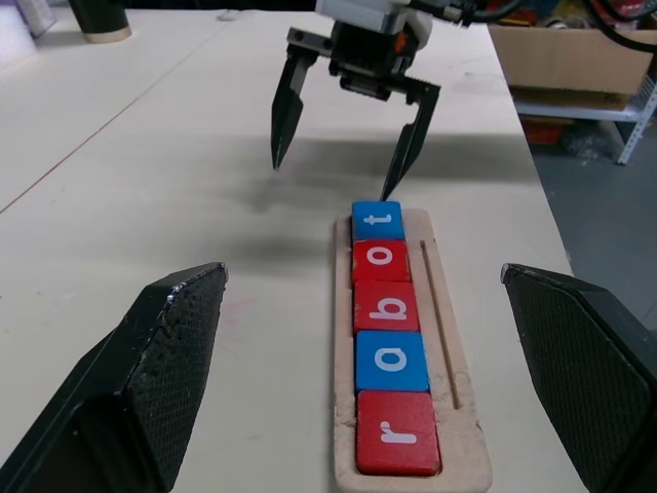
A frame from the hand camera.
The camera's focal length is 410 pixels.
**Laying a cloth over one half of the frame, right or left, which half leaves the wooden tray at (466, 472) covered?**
right

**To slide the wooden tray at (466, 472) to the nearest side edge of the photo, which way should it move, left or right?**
right

